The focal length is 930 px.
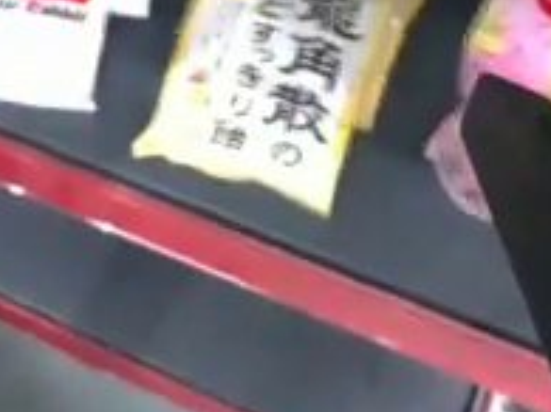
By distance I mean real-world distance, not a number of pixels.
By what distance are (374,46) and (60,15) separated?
0.702 feet

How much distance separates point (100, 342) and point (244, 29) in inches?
19.25

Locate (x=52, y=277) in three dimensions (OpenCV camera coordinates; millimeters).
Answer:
(-252, 83, 1017)

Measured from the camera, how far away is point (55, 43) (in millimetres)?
625

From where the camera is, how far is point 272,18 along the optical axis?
2.104 feet

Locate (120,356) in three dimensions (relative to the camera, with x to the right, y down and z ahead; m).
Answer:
(-0.173, 0.166, 1.010)

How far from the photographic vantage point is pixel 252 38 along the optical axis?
25.13 inches

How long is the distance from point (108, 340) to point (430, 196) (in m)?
0.474

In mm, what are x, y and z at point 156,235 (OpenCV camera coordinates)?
(-84, 21, 640)

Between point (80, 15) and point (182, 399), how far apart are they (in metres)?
0.519

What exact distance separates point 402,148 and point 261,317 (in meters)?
0.420

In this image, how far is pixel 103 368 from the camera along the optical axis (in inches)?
40.27

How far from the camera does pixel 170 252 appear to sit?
2.113 feet

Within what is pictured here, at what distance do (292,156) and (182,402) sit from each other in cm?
47.5

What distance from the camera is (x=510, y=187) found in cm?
13.0

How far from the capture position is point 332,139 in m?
0.637

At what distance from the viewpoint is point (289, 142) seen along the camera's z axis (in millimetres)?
629

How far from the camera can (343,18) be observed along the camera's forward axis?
0.646 meters
